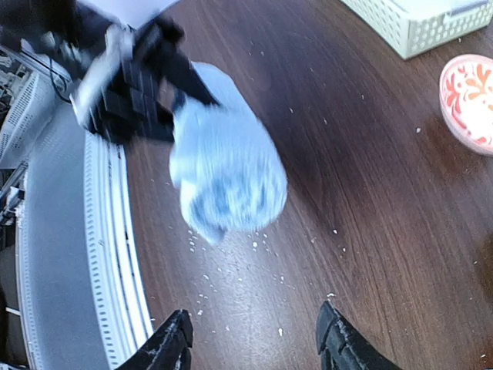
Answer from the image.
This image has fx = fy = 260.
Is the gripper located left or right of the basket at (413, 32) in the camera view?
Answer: left
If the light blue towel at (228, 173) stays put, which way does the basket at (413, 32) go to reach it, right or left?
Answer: left
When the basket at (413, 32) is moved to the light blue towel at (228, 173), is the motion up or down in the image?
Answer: down
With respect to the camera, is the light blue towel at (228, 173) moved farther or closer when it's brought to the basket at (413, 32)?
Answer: farther
